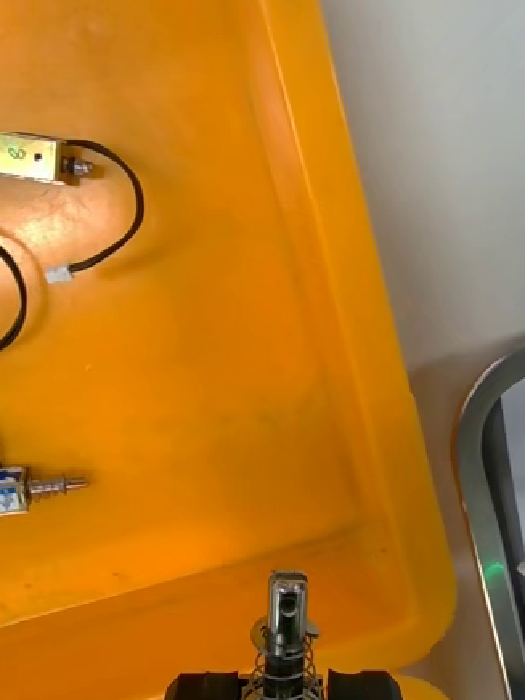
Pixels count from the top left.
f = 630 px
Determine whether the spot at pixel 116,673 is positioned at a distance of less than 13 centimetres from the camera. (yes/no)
No.

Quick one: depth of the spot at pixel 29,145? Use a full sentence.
The picture puts the spot at pixel 29,145 at a depth of 21.9 centimetres.

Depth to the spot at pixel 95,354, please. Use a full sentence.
The z-distance from the camera to the spot at pixel 95,354 is 25.0 centimetres.

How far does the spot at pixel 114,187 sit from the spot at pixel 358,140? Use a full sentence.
Going straight from the spot at pixel 358,140 to the spot at pixel 114,187 covers 9.2 centimetres.

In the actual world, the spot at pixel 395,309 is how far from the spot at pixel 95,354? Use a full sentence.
The spot at pixel 395,309 and the spot at pixel 95,354 are 12.0 centimetres apart.

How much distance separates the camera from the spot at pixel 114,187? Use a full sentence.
The distance from the camera to the spot at pixel 114,187 is 23.8 centimetres.

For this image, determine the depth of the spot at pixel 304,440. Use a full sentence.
From the viewpoint of this photo, the spot at pixel 304,440 is 26.0 centimetres away.

